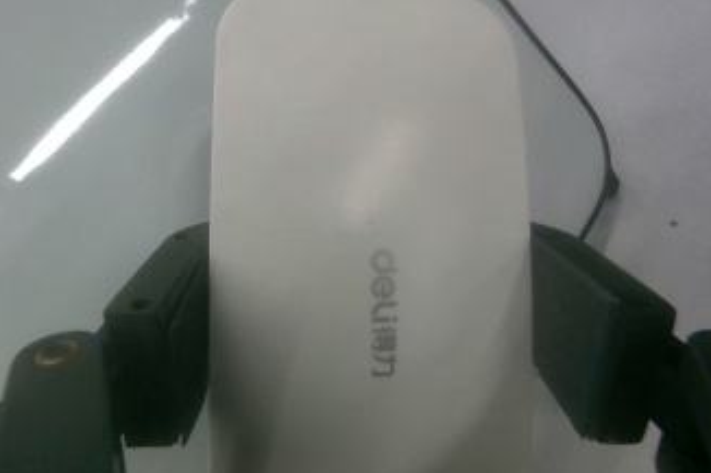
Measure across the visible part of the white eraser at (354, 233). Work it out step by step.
True span: about 5.9 cm
Edge pixels: (212, 233), (528, 233)
Span in the image = 528 - 212 = 316 px
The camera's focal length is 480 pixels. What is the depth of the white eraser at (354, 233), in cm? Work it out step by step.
Distance = focal length * true span / span in the image = 480 * 5.9 / 316 = 9.0 cm
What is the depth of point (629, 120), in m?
0.243
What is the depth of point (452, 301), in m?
0.086
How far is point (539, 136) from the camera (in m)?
0.182
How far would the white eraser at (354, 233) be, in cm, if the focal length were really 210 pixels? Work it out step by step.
Distance = focal length * true span / span in the image = 210 * 5.9 / 316 = 3.9 cm
